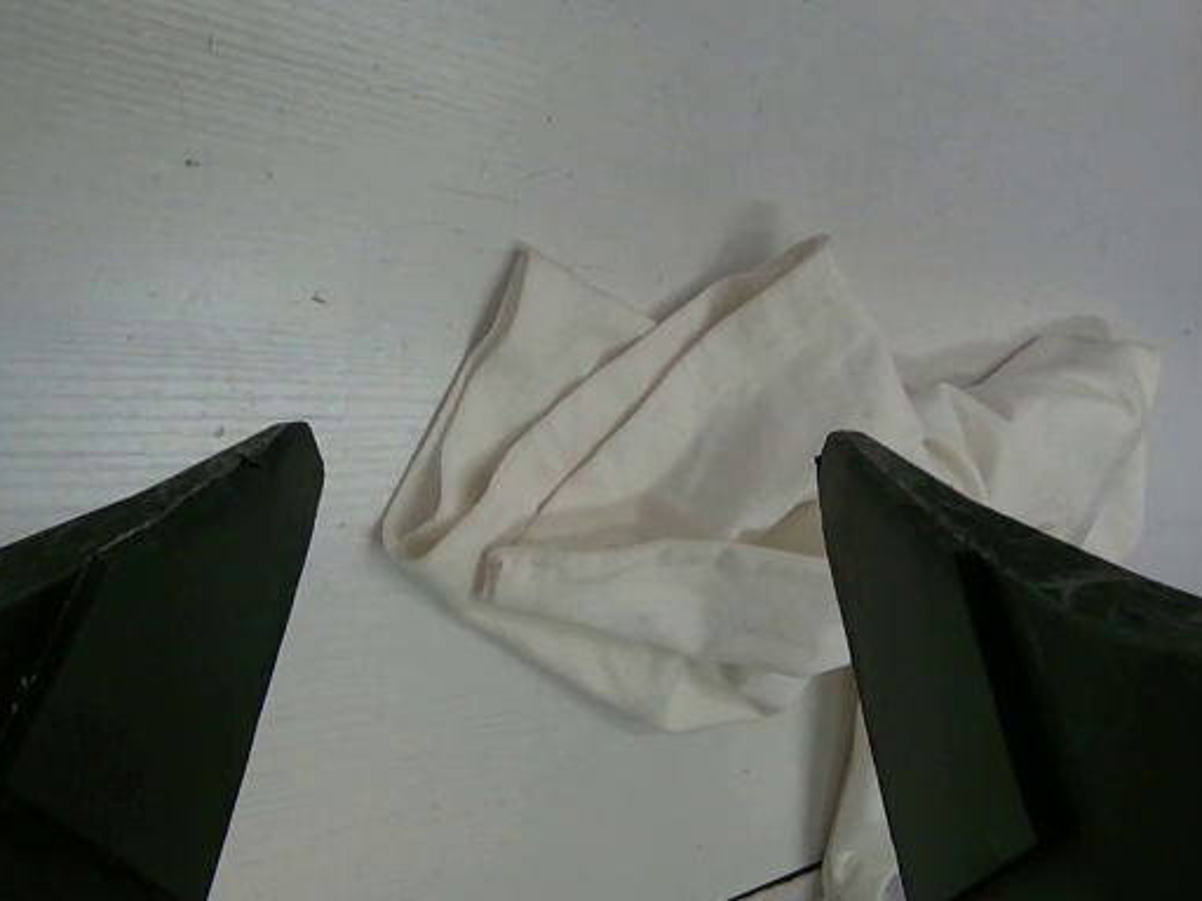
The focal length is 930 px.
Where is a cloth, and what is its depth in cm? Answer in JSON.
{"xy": [606, 503], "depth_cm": 30.4}
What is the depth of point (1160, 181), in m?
0.518
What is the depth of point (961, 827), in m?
0.092
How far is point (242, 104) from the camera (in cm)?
22.6
